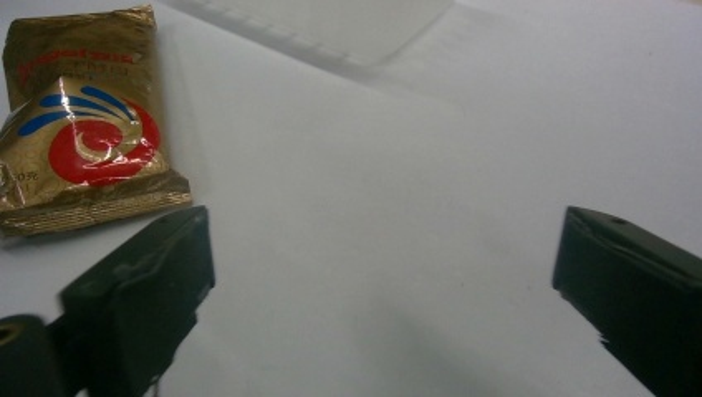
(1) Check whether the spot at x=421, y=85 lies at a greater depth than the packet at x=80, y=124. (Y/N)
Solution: Y
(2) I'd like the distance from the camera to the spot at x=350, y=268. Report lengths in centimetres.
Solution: 15.9 centimetres
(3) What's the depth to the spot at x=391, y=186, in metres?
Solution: 0.187 metres
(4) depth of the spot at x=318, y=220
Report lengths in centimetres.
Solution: 17.5 centimetres
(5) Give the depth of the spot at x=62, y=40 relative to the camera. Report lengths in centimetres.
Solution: 20.8 centimetres
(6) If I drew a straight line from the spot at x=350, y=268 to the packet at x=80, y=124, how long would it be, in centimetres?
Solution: 14.2 centimetres
